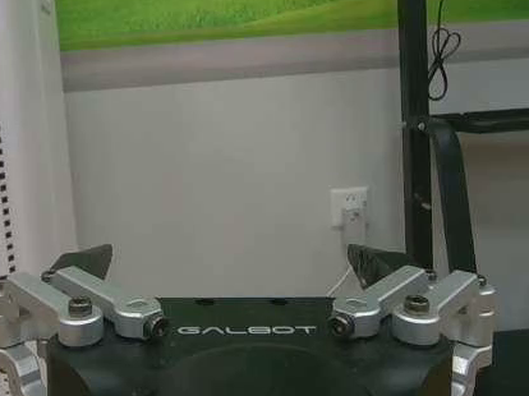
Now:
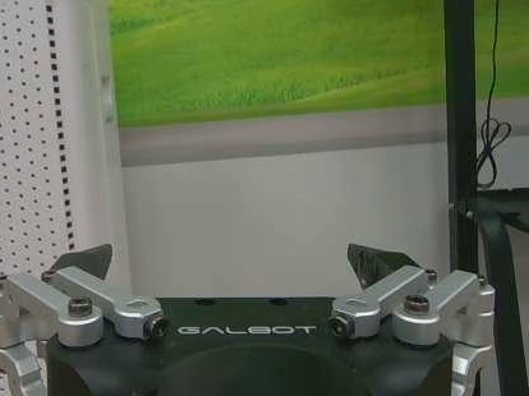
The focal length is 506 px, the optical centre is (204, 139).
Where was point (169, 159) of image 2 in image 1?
[117, 83]
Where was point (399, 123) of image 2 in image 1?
[352, 47]
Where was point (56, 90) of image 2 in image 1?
out of view
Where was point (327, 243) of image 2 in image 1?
[282, 171]
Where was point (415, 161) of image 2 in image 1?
[369, 86]
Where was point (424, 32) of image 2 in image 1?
out of view
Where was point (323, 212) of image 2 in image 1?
[277, 139]
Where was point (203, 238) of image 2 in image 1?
[154, 167]
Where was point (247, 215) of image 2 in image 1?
[199, 142]
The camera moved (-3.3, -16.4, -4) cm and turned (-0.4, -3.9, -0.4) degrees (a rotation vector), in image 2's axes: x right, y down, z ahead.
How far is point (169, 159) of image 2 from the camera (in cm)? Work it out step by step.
Same point in image 1: (117, 83)
Lens distortion: small
Without the rotation = (117, 83) rotated by (0.4, 3.9, 0.4) degrees = (152, 79)
Parallax in y = 79 - 159 = -80 px
Pixels from centre = 79 - 139 = -60 px
Depth = (focal length * move down - pixels from centre * move ahead) / parallax = (506 * (-16.4) - (-60) * (-4)) / (-80) = (-8298.4 - 240) / (-80) = -8538.4 / (-80) = 106.7 cm
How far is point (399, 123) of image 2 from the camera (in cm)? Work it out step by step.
Same point in image 1: (352, 47)
Lens distortion: small
Without the rotation = (352, 47) rotated by (0.4, 3.9, 0.4) degrees = (391, 42)
Parallax in y = 42 - 123 = -81 px
Pixels from centre = 42 - 139 = -97 px
Depth = (focal length * move down - pixels from centre * move ahead) / parallax = (506 * (-16.4) - (-97) * (-4)) / (-81) = (-8298.4 - 388) / (-81) = -8686.4 / (-81) = 107.2 cm
